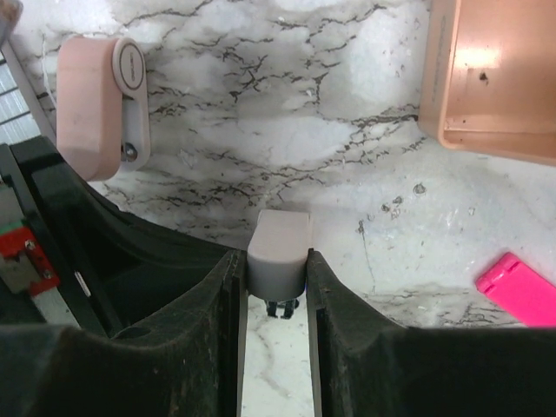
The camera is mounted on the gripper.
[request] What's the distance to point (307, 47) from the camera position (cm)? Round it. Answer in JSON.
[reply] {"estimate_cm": 17}
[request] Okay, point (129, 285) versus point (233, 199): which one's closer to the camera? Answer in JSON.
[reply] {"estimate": "point (129, 285)"}
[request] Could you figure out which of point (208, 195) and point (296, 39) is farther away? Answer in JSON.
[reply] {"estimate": "point (208, 195)"}
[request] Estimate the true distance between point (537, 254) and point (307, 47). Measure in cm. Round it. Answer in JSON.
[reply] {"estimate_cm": 16}
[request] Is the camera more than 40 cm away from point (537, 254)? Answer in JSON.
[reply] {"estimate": false}
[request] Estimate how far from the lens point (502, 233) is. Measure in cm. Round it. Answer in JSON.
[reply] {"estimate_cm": 19}
